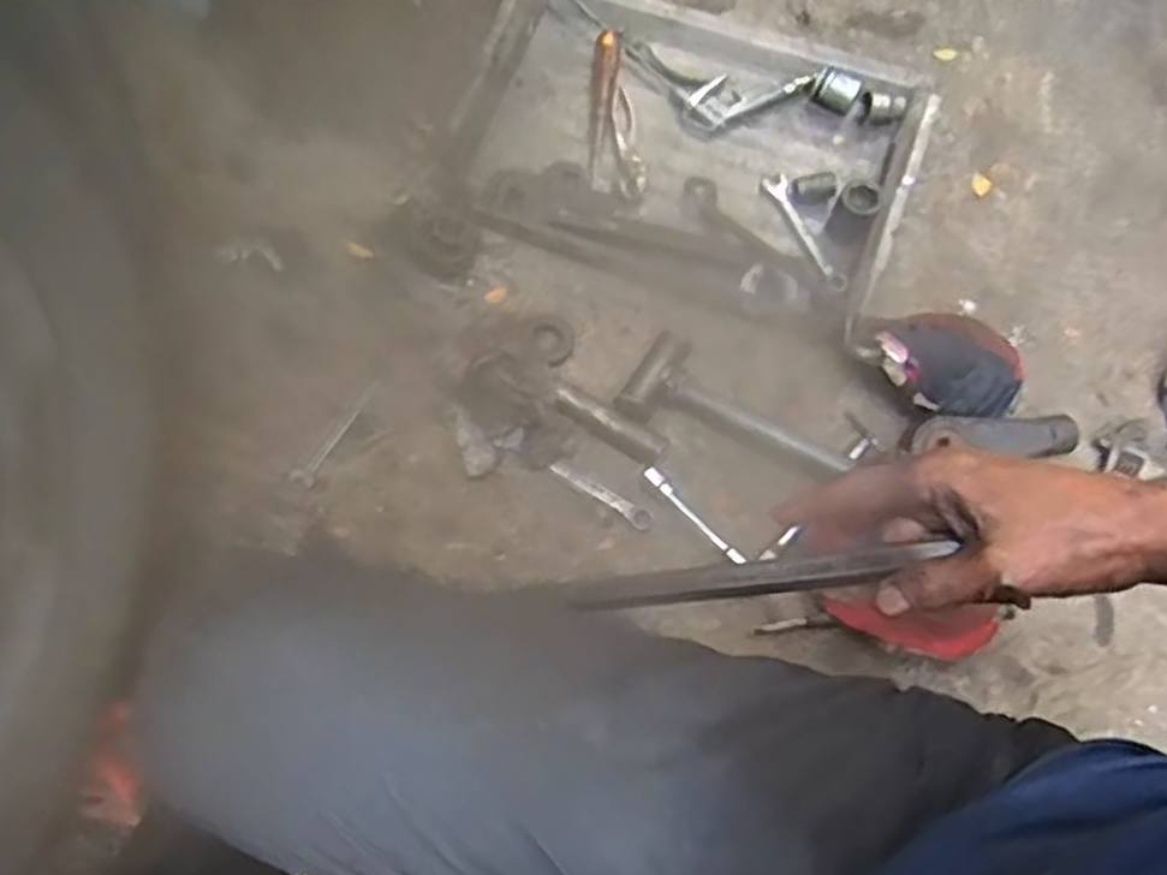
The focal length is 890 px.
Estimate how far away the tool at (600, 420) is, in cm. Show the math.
Edge pixels: (553, 390), (661, 458)
Actual size across the view ≈ 12.2 cm
Size in pixels = √((661 − 553)² + (458 − 390)²) = 128 px
Distance = focal length × actual size / size in pixels = 890 × 12.2 / 128 = 84.8 cm
